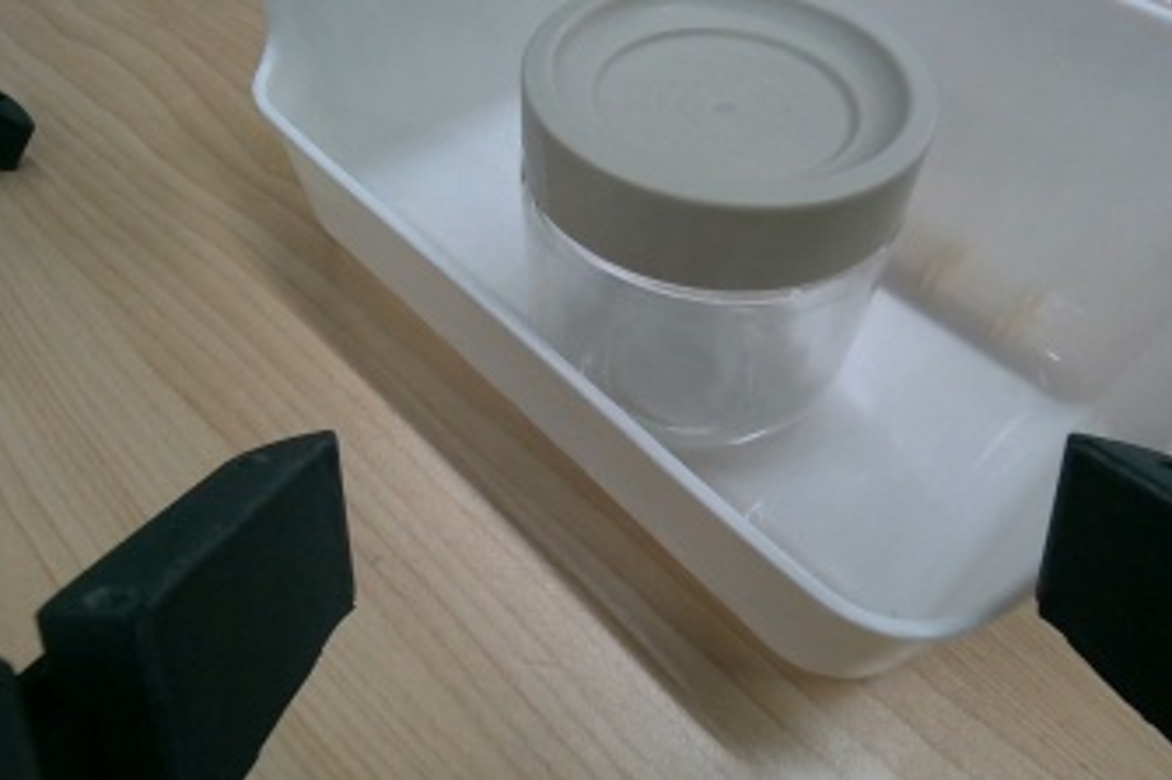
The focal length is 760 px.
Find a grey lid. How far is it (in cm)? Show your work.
Location: (732, 117)
Edges: (526, 145), (925, 145)
Size in pixels = 925 - 526 = 399 px
Physical size: about 7.1 cm
Depth = focal length * physical size / size in pixels = 760 * 7.1 / 399 = 13.5 cm
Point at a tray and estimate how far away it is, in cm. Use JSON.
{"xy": [1138, 222], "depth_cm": 18.5}
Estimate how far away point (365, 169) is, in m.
0.251
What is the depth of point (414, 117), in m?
0.255
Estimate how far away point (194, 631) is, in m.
0.063
